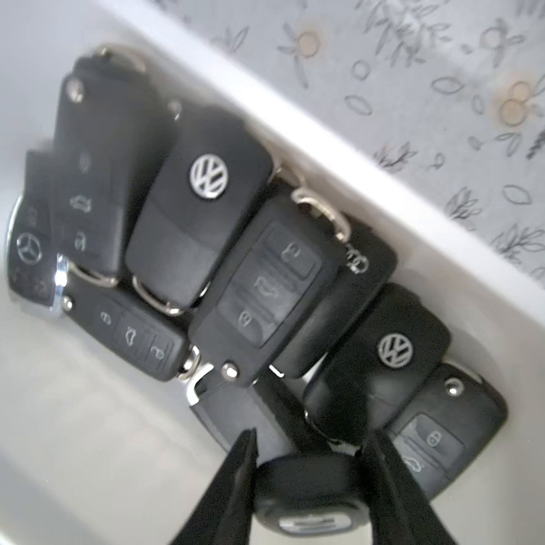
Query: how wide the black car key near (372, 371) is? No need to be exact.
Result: The black car key near (372, 371): about 33 millimeters.
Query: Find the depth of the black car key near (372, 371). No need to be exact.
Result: The camera is 118 millimeters from the black car key near (372, 371).
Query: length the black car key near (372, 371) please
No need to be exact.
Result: Roughly 66 millimeters at its longest.
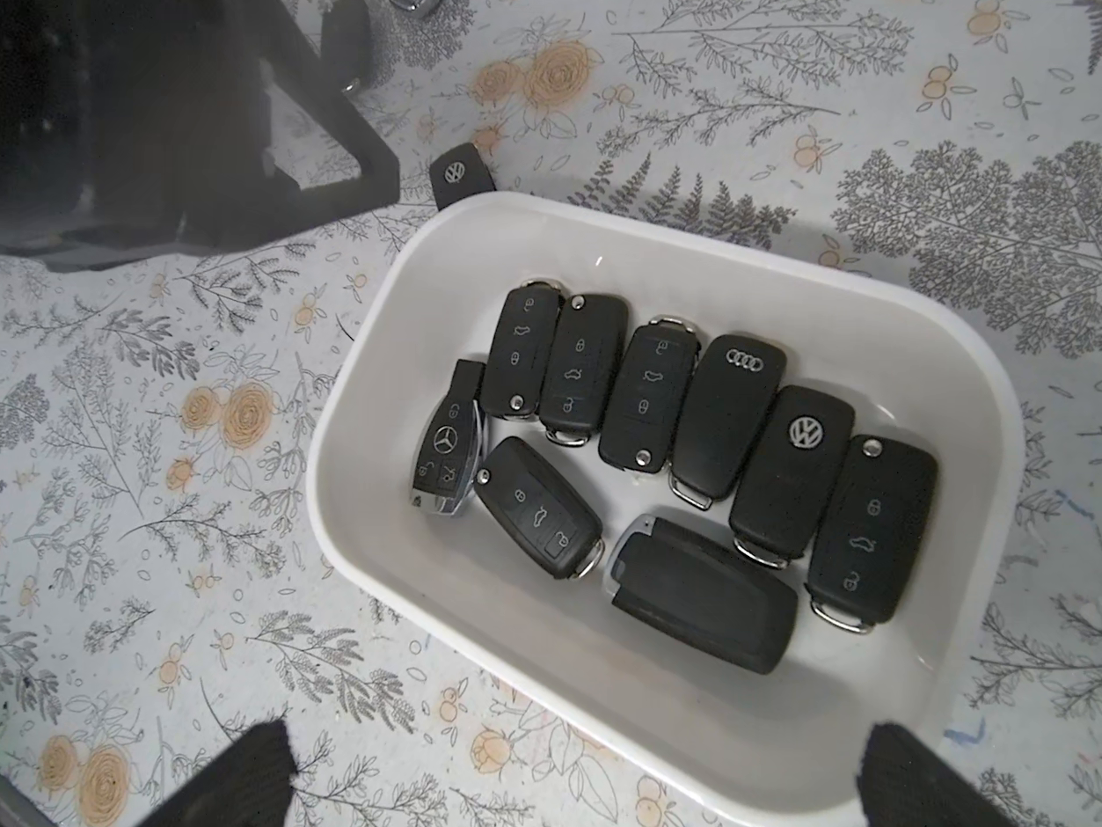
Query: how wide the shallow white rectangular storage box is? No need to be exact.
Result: The shallow white rectangular storage box: about 164 millimeters.
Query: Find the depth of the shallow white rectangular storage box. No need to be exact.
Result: The camera is 216 millimeters from the shallow white rectangular storage box.
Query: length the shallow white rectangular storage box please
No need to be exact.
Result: Roughly 247 millimeters at its longest.
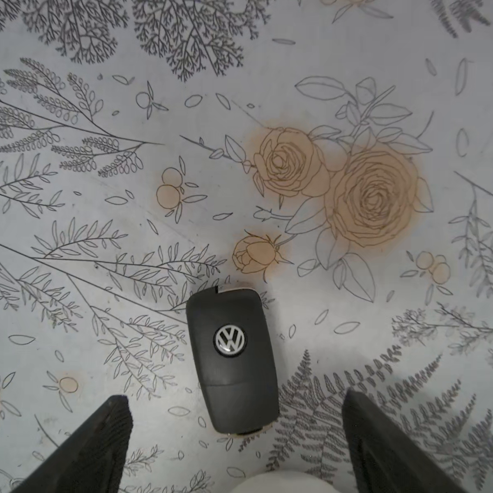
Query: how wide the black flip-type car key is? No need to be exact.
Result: The black flip-type car key: about 33 millimeters.
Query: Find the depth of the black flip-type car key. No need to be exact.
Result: The camera is 113 millimeters from the black flip-type car key.
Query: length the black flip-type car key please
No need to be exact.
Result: Roughly 64 millimeters at its longest.
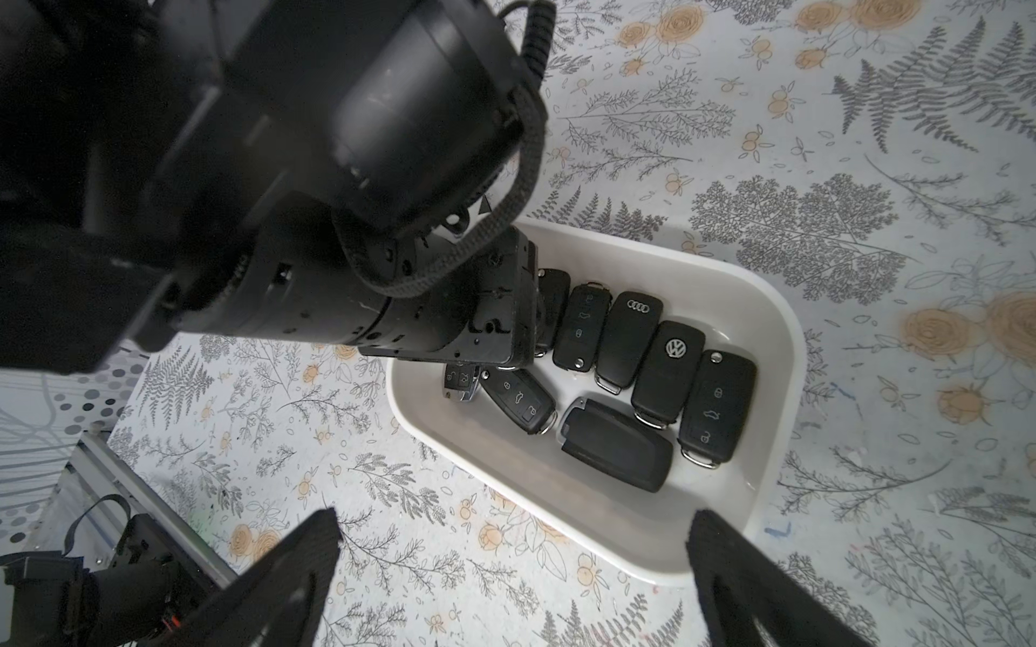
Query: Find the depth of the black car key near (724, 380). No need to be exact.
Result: The camera is 231 millimeters from the black car key near (724, 380).
